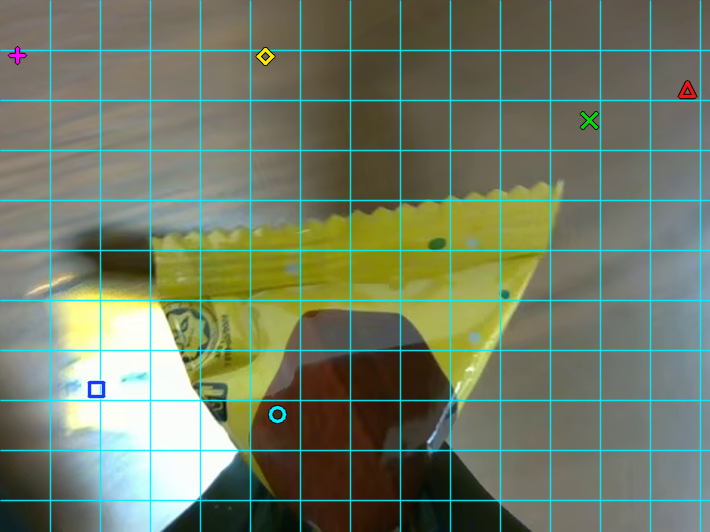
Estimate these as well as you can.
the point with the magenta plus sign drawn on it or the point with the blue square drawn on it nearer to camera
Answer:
the point with the magenta plus sign drawn on it
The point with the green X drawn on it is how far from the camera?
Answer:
16.8 cm
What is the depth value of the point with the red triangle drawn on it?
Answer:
16.8 cm
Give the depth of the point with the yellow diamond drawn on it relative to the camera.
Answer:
15.2 cm
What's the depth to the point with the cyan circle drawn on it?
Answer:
6.1 cm
